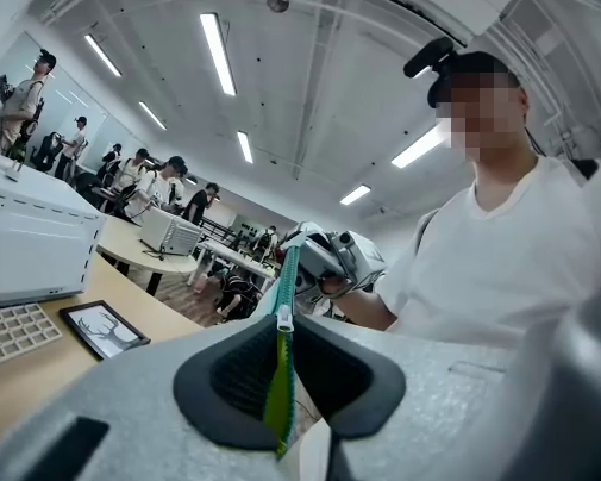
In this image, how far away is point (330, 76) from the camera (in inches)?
75.62

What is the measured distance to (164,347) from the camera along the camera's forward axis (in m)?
0.06

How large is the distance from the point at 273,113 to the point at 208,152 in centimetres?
305.3

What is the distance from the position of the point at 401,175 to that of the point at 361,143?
3.528 feet

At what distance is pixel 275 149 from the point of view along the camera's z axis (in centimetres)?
451.2

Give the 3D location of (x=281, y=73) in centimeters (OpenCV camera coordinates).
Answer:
(-25.7, -269.3, 219.9)

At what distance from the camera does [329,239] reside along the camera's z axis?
306 millimetres

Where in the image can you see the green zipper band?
(276,387)

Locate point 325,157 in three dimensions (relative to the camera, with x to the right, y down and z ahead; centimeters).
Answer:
(58.9, -187.1, 382.3)

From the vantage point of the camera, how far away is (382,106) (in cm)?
209.4

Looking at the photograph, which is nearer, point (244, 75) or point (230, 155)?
point (244, 75)

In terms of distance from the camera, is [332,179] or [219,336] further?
[332,179]

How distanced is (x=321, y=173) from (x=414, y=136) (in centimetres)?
253.6

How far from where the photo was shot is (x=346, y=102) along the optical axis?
2279mm

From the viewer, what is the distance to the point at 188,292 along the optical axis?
2.47m

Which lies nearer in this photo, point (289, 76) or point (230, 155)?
point (289, 76)

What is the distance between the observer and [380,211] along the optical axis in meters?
4.92

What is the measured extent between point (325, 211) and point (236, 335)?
5473mm

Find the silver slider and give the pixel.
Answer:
[285,318]
